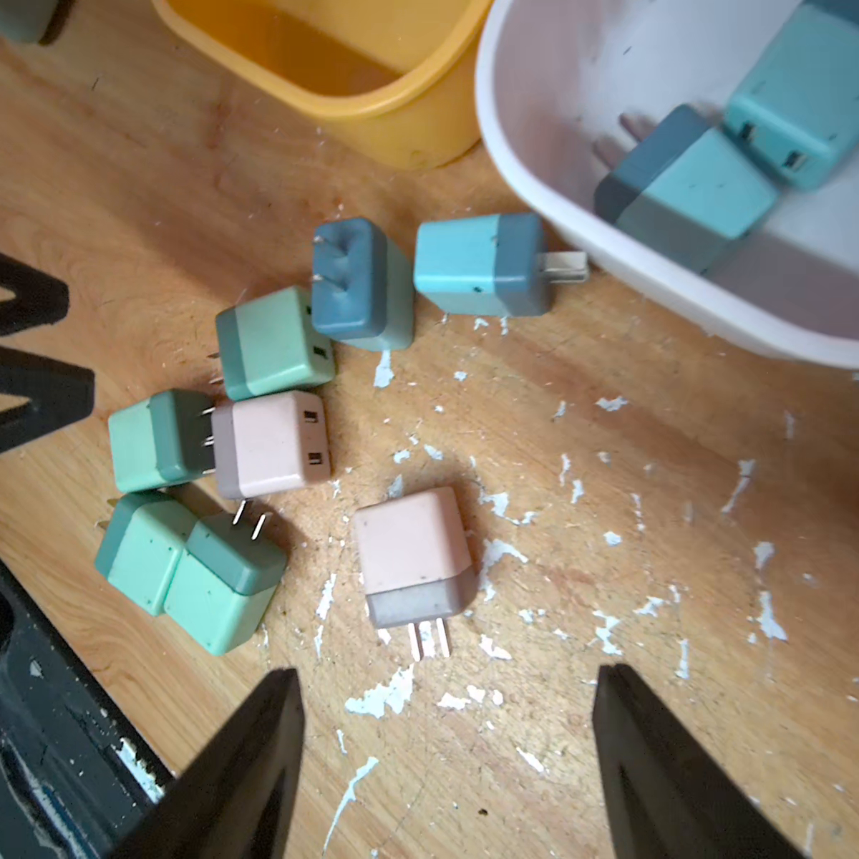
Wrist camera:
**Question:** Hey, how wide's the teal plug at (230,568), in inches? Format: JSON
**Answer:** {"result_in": 1.8}

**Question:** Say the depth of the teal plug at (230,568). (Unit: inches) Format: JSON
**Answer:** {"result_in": 8.5}

